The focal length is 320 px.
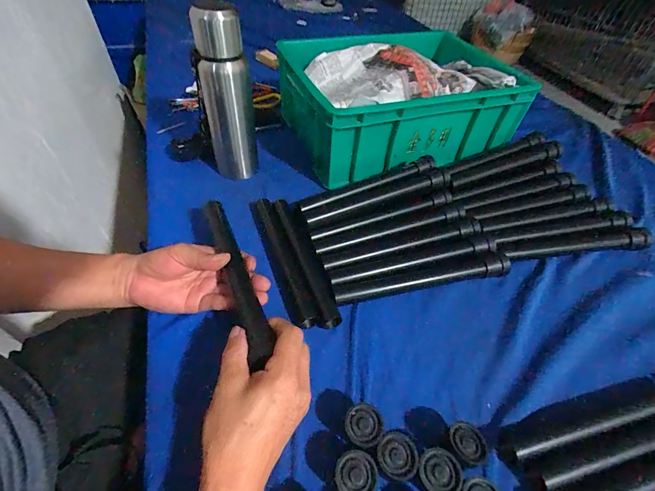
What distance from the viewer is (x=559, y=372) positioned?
37.1cm

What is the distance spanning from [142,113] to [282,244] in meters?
1.017

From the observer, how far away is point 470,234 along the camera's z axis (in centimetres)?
48.7

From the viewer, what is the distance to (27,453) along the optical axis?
10.99 inches

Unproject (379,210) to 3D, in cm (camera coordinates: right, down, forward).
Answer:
(7.9, -5.4, 49.5)

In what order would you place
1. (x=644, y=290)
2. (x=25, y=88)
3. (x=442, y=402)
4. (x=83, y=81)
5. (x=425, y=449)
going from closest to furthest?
(x=425, y=449) < (x=442, y=402) < (x=644, y=290) < (x=25, y=88) < (x=83, y=81)

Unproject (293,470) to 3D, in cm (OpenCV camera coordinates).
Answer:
(-3.1, 20.5, 29.6)

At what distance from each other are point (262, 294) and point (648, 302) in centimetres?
51.0

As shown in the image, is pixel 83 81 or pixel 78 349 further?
pixel 83 81

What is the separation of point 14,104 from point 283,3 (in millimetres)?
955

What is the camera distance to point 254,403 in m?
0.249

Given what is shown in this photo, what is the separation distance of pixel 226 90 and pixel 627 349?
2.028ft

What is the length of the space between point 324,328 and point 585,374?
303mm

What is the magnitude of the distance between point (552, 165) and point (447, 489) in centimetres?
56.8

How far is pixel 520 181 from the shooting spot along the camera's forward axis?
1.885 feet

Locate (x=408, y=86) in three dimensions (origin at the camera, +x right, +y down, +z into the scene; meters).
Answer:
(0.140, -0.273, 0.558)

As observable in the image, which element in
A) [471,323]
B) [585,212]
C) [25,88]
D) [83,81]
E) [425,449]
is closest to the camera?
[425,449]

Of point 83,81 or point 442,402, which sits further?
point 83,81

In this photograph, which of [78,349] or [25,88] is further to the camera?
[25,88]

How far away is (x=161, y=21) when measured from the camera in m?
1.312

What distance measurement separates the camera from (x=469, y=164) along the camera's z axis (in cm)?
56.9

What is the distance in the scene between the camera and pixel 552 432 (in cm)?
31.6

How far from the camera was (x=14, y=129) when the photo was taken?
26.09 inches
